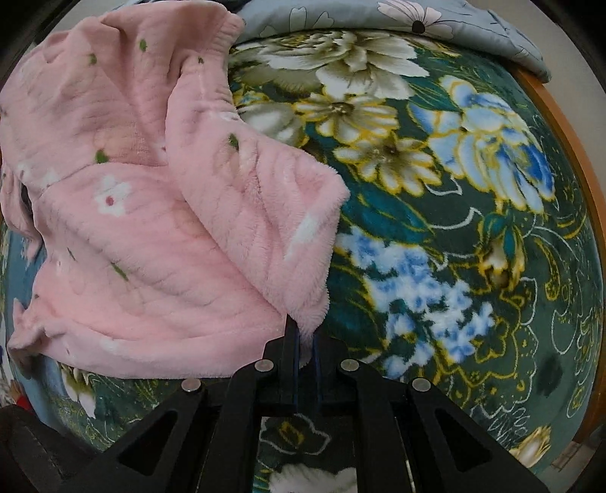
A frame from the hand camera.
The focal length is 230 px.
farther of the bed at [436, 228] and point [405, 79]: Point [405, 79].
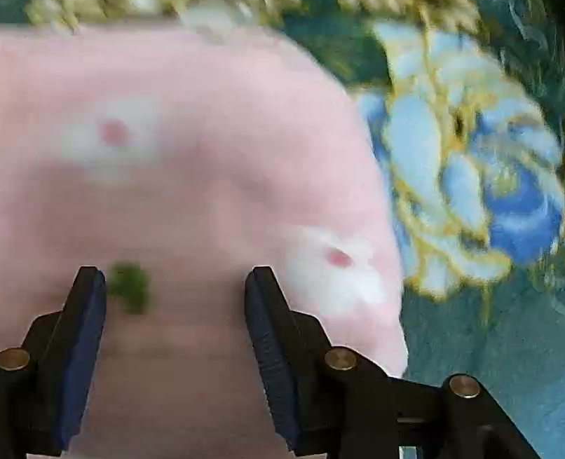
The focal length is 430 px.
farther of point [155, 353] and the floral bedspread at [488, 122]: The floral bedspread at [488, 122].
